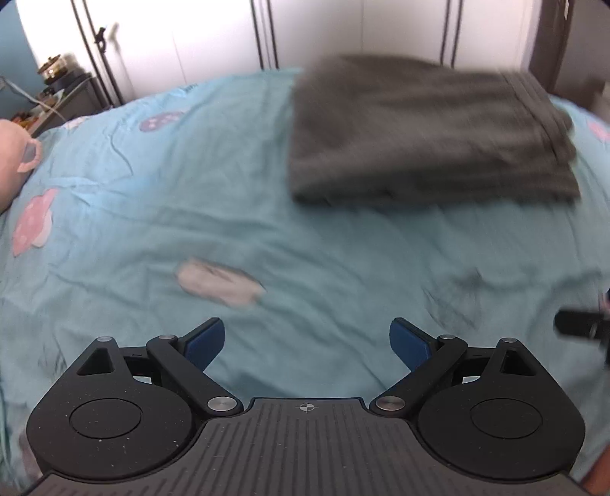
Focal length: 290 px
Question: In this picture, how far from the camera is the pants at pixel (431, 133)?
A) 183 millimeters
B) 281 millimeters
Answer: B)

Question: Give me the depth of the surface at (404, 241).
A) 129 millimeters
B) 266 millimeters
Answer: B)

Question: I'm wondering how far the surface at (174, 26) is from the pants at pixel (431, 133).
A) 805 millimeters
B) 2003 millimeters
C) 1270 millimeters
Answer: C)

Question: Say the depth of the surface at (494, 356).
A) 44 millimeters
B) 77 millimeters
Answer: B)

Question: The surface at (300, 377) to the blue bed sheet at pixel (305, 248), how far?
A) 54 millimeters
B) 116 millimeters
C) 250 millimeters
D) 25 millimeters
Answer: B)

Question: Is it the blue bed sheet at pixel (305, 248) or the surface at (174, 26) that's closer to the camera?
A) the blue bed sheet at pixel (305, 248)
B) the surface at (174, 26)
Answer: A)

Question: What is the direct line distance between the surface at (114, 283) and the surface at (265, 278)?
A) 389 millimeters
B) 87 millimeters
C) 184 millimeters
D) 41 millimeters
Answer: C)

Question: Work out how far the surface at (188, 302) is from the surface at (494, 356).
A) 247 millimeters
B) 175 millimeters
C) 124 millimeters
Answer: A)

